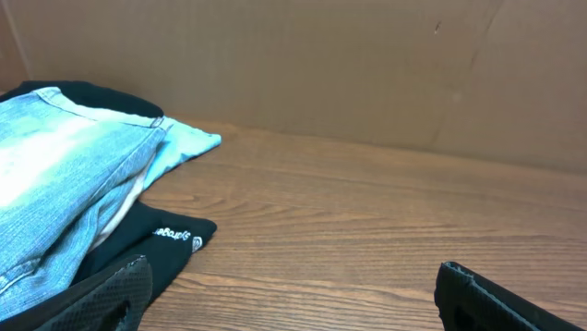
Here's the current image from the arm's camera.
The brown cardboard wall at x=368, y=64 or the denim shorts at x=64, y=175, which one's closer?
the denim shorts
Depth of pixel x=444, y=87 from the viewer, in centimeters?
approx. 59.1 centimeters
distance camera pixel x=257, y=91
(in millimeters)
approx. 576 millimeters
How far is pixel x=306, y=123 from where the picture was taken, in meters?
approx. 0.617 meters
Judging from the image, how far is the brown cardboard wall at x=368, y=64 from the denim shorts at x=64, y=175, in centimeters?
approx. 49.1 centimeters
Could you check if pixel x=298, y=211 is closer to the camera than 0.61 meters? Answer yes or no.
yes
